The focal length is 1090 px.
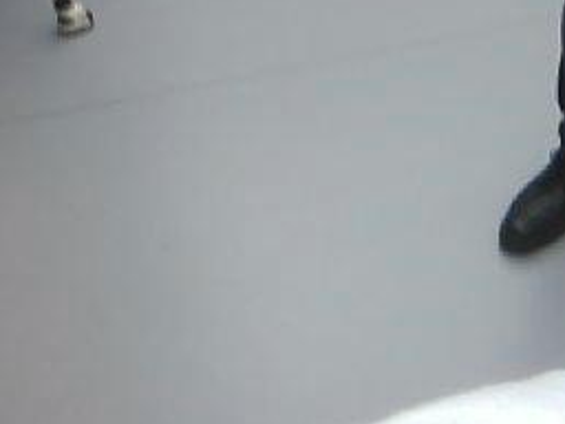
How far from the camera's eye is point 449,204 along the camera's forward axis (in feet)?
5.94

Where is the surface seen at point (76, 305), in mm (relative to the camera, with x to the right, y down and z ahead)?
(-323, 149, 1730)

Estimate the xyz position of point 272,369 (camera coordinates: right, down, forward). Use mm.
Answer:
(-15, 233, 1594)

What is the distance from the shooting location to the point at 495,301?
1.64 m

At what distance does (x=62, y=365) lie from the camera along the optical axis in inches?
64.85

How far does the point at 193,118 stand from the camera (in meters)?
2.06

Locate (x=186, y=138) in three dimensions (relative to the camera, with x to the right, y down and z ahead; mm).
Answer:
(-174, -134, 2013)

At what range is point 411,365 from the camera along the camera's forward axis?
1.57m

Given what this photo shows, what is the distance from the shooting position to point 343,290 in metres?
1.69

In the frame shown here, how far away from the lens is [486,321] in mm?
1618

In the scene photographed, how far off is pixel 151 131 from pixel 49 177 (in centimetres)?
20.5

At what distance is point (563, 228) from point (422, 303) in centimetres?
27.0

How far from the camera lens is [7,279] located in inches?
70.57

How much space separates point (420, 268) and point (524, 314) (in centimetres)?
18.3

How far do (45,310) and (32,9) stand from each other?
0.90 meters

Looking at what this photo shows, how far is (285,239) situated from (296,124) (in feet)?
0.97

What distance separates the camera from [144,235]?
1831mm

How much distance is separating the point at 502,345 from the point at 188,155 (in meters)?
0.69
